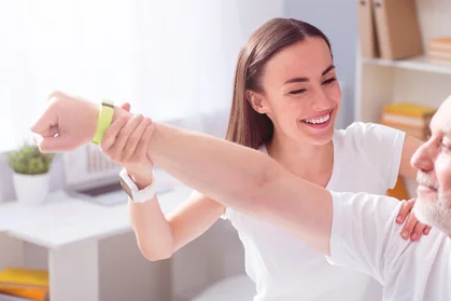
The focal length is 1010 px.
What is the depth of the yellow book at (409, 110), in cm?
421.1
